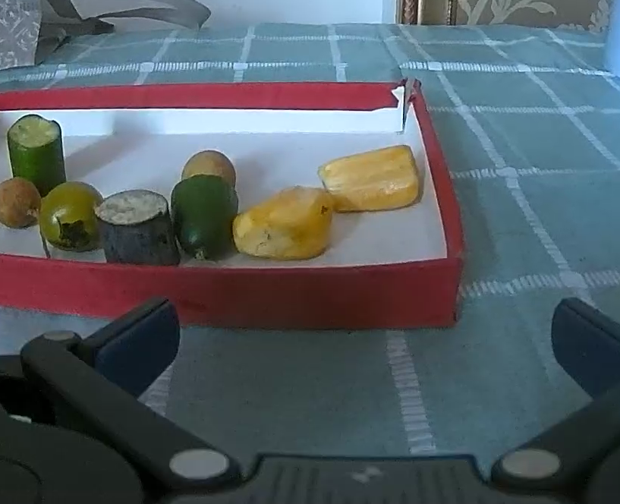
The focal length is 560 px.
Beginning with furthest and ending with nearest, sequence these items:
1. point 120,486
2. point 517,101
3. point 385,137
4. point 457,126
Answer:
point 517,101, point 457,126, point 385,137, point 120,486

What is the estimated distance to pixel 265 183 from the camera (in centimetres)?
31.9

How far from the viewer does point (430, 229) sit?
0.275m

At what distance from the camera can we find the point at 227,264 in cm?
25.9

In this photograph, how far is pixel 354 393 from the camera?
0.201 m

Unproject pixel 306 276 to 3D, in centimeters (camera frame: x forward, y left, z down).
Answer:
(20.4, 0.1, 0.9)

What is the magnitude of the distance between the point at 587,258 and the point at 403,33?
0.434 m

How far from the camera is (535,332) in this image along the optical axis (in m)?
0.220

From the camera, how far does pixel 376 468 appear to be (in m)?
0.060

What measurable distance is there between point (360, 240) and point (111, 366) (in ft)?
0.603

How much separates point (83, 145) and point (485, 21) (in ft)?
1.949

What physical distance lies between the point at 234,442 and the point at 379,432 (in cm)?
4.9

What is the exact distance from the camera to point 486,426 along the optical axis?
0.605ft

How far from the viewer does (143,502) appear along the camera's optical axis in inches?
2.14

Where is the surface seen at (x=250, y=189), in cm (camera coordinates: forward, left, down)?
(31.3, 3.3, -3.4)

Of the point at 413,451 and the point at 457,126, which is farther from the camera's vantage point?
the point at 457,126

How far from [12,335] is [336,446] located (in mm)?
145

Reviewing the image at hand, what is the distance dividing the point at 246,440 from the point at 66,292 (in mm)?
96

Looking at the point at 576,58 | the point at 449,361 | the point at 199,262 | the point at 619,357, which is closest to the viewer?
the point at 619,357

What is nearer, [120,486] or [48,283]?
[120,486]

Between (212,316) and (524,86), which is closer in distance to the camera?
(212,316)

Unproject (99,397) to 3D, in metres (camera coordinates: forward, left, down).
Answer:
(0.075, 0.030, 0.021)

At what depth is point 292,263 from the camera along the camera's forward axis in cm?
26.0
